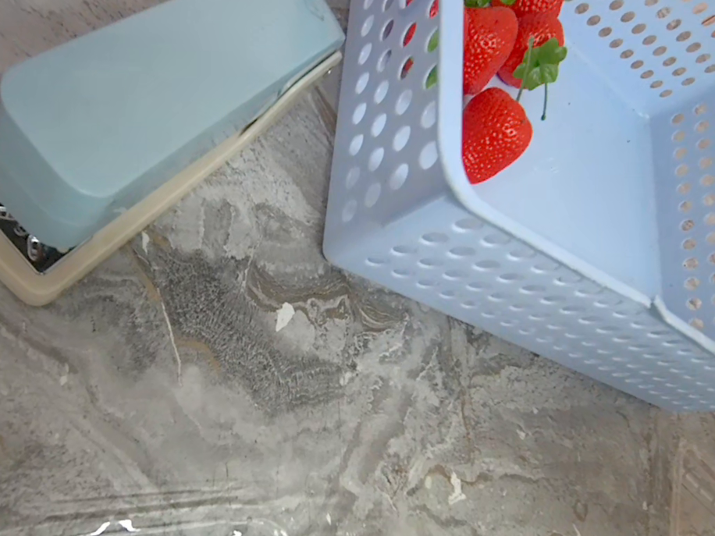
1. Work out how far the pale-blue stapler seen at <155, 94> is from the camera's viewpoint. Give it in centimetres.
13.2 centimetres.
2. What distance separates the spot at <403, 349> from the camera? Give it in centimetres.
25.1 centimetres.
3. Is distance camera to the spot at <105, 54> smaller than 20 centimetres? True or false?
True.
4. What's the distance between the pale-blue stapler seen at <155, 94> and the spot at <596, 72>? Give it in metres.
0.400 metres.
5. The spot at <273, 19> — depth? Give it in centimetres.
17.7 centimetres.
